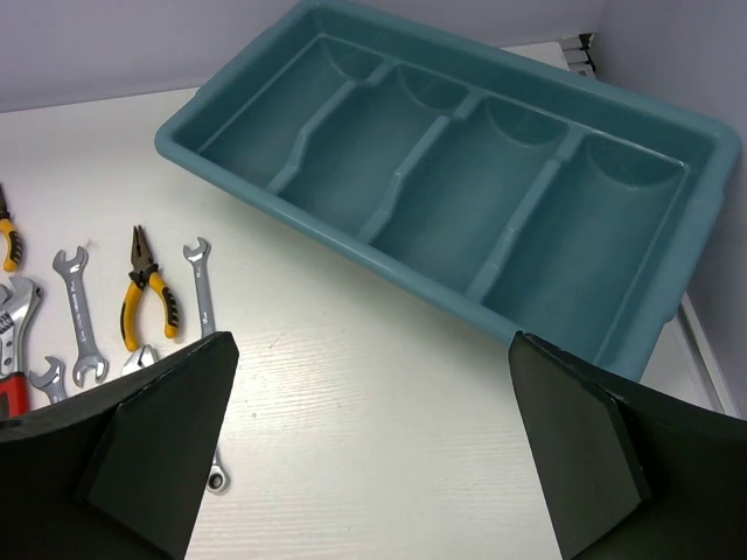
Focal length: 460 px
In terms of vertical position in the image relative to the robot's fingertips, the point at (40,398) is further down.
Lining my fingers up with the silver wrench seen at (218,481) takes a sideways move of 0.133m left.
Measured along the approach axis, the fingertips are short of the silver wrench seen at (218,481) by 0.046m.
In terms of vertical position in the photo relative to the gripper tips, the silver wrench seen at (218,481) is further down.
